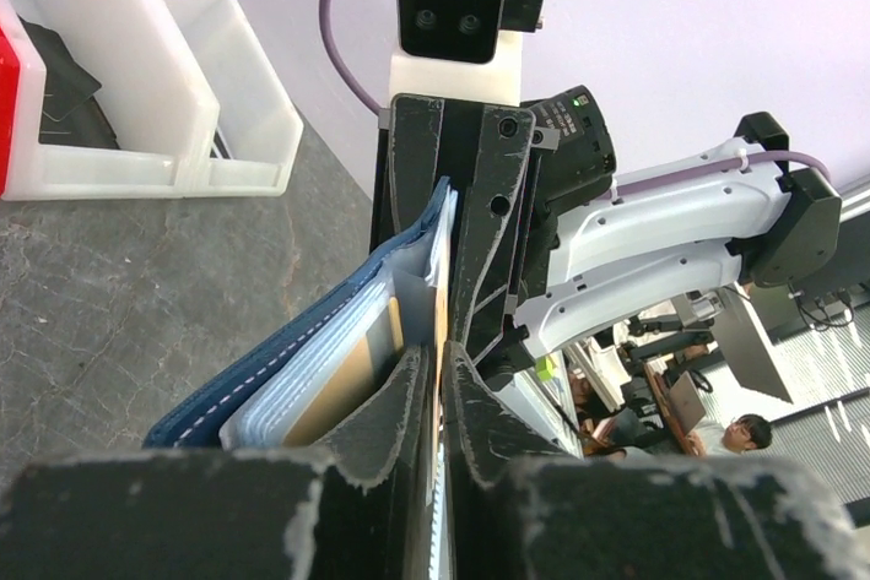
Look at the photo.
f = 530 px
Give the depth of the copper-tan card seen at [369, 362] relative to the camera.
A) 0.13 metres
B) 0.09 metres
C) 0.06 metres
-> A
